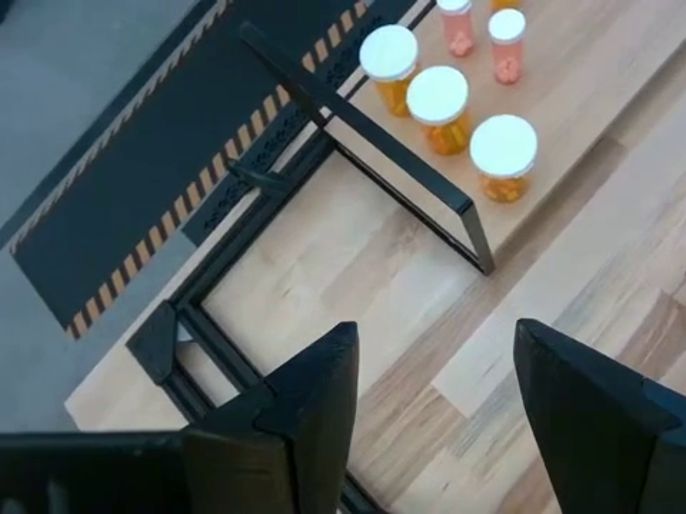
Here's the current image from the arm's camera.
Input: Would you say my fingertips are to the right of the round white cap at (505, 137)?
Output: no
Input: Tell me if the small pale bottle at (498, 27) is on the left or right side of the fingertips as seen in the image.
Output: right
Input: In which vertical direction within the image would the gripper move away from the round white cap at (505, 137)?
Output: down
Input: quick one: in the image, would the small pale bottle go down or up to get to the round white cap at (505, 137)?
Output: down
